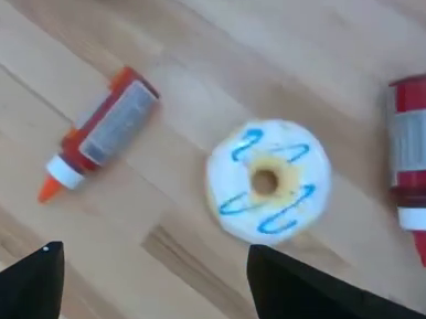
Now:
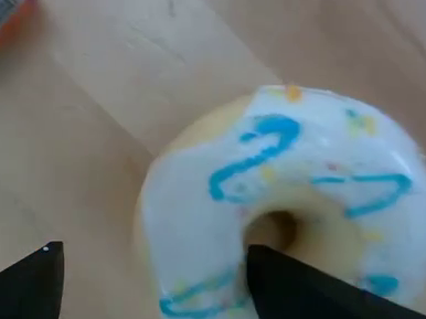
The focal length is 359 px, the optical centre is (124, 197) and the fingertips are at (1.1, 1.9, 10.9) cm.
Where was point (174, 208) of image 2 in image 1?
[218, 165]
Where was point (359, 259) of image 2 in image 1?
[297, 179]
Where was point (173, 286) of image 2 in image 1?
[222, 200]
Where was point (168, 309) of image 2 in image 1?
[222, 211]
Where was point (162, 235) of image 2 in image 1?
[215, 177]
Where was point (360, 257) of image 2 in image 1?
[298, 178]
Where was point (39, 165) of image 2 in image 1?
[161, 166]
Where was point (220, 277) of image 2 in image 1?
[241, 192]
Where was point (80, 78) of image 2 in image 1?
[177, 129]
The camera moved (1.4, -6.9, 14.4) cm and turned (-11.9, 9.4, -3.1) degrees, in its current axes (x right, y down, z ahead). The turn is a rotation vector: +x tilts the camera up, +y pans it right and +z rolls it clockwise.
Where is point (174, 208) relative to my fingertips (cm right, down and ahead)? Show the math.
Match in image 1: (218, 165)
Lens distortion: small
With the camera's turn undone = (218, 165) rotated by (11.9, -9.4, 3.1) degrees = (163, 93)
Shift in y = 93 - 208 = -115 px
Pixels from centre = 93 - 197 = -104 px
Depth = (focal length * move down - pixels from centre * move ahead) / shift = (359 * (-6.9) - (-104) * 14.4) / (-115) = (-2477.1 - (-1497.6)) / (-115) = -979.5 / (-115) = 8.5 cm
Right of the camera = (x - centre x) * depth / focal length = (174 - 124) * 8.5 / 359 = 1.2 cm
Down from the camera = (y - centre y) * depth / focal length = (208 - 197) * 8.5 / 359 = 0.3 cm
Offset = (right, down, depth) - fingertips = (1.2, 0.3, 8.5) - (1.1, 1.9, 10.9) = (0.1, -1.6, -2.4) cm
Would the fingertips close on that exact spot? no
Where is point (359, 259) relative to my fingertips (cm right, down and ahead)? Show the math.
Match in image 1: (297, 179)
Lens distortion: small
With the camera's turn undone = (297, 179) rotated by (11.9, -9.4, 3.1) degrees = (236, 113)
Shift in y = 113 - 259 = -146 px
Pixels from centre = 113 - 197 = -84 px
Depth = (focal length * move down - pixels from centre * move ahead) / shift = (359 * (-6.9) - (-84) * 14.4) / (-146) = (-2477.1 - (-1209.6)) / (-146) = -1267.5 / (-146) = 8.7 cm
Right of the camera = (x - centre x) * depth / focal length = (359 - 124) * 8.7 / 359 = 5.7 cm
Down from the camera = (y - centre y) * depth / focal length = (259 - 197) * 8.7 / 359 = 1.5 cm
Offset = (right, down, depth) - fingertips = (5.7, 1.5, 8.7) - (1.1, 1.9, 10.9) = (4.6, -0.4, -2.2) cm
Would the fingertips close on that exact spot? maybe
